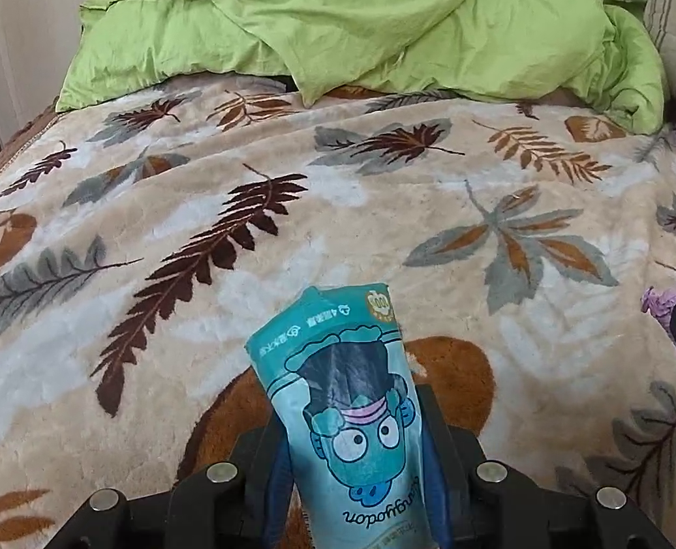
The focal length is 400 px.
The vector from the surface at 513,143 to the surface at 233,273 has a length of 0.351 m.
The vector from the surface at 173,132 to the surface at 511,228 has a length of 0.392 m.
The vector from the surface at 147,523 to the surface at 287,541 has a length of 0.078 m.
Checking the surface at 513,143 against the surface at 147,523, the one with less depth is the surface at 147,523.
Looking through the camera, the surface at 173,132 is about 0.440 m away.
